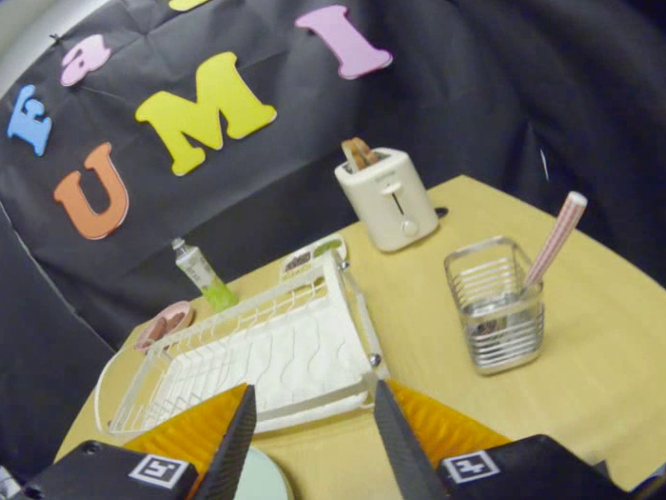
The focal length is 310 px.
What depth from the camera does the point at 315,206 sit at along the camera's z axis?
32.86 inches

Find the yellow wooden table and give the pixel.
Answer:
(612, 365)

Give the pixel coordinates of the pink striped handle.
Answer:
[555,239]

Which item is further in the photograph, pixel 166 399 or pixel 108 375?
pixel 108 375

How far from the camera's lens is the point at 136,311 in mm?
894

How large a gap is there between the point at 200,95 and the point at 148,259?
587 mm

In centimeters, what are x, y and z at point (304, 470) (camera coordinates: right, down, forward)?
(-2.2, 22.5, 20.3)

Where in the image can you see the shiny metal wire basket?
[496,317]

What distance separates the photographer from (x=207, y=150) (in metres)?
0.744

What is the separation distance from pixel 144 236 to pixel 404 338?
0.834m

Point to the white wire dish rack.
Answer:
(260,360)

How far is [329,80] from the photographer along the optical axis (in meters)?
0.700

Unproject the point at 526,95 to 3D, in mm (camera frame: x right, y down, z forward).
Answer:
(586, -540, 658)

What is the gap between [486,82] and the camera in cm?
69.7

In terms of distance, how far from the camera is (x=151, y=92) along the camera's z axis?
647 mm

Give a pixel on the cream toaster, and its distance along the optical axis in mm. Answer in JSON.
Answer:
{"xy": [387, 198], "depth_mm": 489}

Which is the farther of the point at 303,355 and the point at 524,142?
the point at 524,142

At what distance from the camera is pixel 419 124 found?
76.4 centimetres

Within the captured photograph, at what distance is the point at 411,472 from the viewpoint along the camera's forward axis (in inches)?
2.81

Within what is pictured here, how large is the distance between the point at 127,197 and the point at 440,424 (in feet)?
3.171

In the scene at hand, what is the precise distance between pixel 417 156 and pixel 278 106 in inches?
16.10

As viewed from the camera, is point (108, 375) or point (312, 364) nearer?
point (312, 364)
